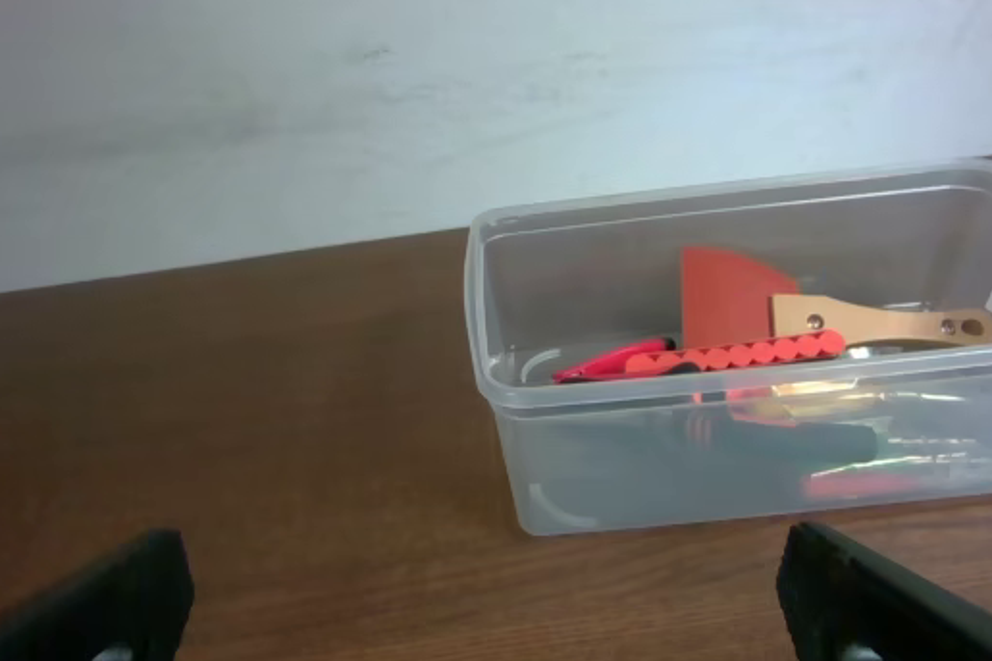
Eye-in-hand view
left shift needed to align gripper with the container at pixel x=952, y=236? Return a boolean.
false

I need the approach-axis distance from the fingertips to the container. Use inches. No need to be exact.
about 12 inches

